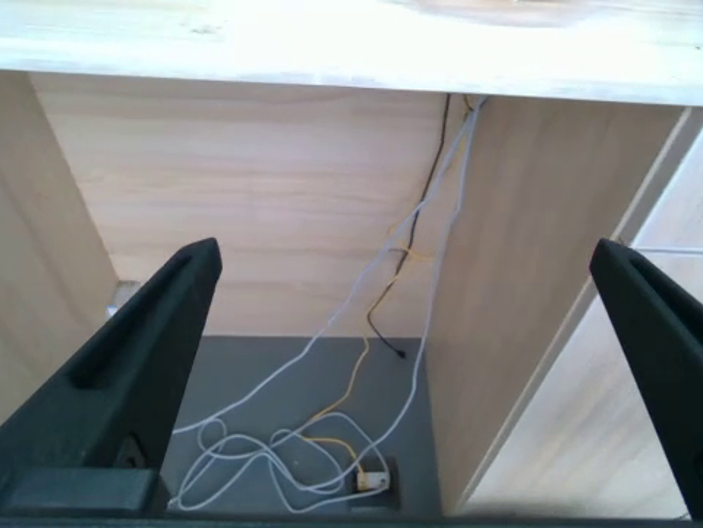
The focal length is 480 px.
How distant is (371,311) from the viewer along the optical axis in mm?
1266

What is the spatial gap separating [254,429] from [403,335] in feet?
1.477

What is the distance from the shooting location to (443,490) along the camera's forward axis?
105.7 cm

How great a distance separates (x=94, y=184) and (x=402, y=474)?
905 millimetres

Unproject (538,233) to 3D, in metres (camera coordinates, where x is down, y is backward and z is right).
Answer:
(-0.037, -0.593, 0.232)

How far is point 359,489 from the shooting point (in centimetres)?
108.3

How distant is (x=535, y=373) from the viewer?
1.873 ft

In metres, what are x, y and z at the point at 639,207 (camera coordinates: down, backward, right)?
(-0.044, -0.372, 0.226)

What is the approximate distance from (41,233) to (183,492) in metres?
0.617

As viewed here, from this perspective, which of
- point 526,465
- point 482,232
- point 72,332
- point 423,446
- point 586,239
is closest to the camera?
point 586,239

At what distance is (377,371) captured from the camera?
1.270 meters

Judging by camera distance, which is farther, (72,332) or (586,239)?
(72,332)

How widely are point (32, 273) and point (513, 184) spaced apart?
2.661ft

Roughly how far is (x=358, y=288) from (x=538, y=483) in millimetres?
593

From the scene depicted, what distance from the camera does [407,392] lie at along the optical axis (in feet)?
4.041

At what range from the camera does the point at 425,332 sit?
128.5 cm

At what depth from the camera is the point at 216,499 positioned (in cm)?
108.2

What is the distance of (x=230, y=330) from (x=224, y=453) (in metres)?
0.328

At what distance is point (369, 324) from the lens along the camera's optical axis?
130.1 cm

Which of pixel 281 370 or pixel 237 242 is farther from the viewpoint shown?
pixel 281 370

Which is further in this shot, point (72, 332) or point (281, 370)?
point (281, 370)

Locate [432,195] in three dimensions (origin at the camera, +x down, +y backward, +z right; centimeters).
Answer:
(-13.7, -99.2, 16.8)

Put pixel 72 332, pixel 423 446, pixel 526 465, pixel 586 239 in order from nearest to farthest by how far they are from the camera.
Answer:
pixel 586 239, pixel 526 465, pixel 72 332, pixel 423 446
